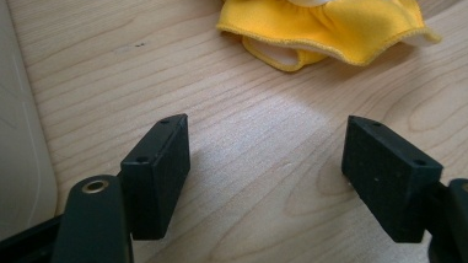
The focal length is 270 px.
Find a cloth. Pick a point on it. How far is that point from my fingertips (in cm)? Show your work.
Where the fingertips would meet: pixel (263, 137), depth: about 11.4 cm
Cloth: pixel (347, 30), depth: about 11.2 cm
Forward = object depth - fingertip depth = 11.2 - 11.4 = -0.2 cm
Right of the fingertips: about 3.5 cm
Down from the fingertips: about -4.5 cm
Total distance = sqrt(forward^2 + right^2 + down^2) = sqrt((-0.2)^2 + 3.5^2 + (-4.5)^2) = 5.7 cm
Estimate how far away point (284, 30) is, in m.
0.122
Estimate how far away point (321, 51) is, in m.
0.115
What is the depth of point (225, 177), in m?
0.105
